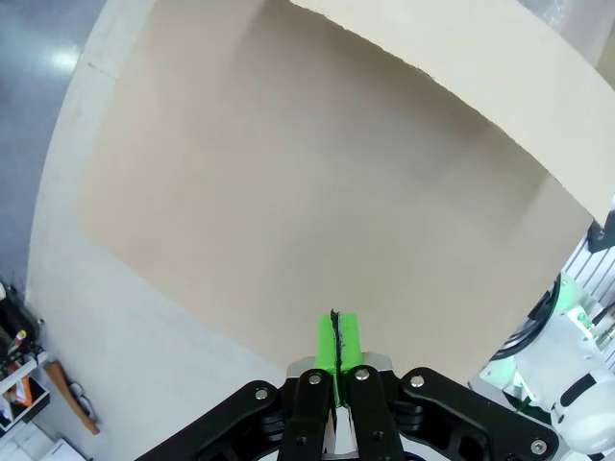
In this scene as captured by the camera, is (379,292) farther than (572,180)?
Yes

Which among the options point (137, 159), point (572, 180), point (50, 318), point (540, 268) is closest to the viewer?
point (572, 180)

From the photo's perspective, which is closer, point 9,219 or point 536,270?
point 536,270

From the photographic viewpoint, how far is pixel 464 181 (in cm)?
33.9

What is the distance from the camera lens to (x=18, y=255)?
172.6 cm

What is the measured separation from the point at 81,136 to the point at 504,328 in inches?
70.23

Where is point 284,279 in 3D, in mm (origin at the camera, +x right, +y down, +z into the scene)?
(-24, 53, 405)

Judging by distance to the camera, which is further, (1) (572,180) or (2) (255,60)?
(2) (255,60)

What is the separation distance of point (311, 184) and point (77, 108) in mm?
1601

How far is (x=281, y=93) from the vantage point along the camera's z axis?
35.0 cm

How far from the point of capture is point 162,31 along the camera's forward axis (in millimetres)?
351

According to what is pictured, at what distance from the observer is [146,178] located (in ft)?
1.332

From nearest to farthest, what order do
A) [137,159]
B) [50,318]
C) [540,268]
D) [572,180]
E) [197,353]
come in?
1. [572,180]
2. [540,268]
3. [137,159]
4. [197,353]
5. [50,318]

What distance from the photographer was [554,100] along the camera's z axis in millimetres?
190

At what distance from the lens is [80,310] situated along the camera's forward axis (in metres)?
1.677

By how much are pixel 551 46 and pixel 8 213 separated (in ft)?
8.478

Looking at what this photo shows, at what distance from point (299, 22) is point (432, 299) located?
1.125 ft

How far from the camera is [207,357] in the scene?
1548mm

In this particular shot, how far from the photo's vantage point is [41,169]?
1.512 m

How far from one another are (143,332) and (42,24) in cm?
185.6

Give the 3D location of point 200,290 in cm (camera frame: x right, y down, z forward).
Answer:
(-13.6, 7.4, 43.3)

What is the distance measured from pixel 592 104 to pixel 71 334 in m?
2.410

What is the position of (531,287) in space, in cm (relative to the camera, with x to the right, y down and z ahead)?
(27.1, 6.5, 35.2)
